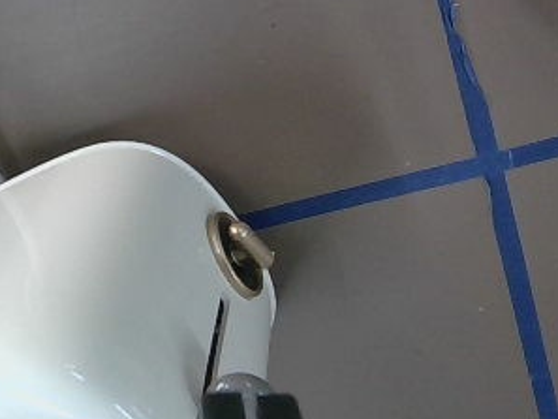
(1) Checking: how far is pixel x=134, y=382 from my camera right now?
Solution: I'd estimate 28.3 centimeters.
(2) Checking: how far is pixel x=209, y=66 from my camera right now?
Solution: I'd estimate 37.8 centimeters.
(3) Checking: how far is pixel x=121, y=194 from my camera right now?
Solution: I'd estimate 35.0 centimeters.
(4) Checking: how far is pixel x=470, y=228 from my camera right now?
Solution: I'd estimate 41.3 centimeters.
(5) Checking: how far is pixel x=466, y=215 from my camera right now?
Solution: I'd estimate 41.0 centimeters.
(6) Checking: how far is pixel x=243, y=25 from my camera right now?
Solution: I'd estimate 36.8 centimeters.
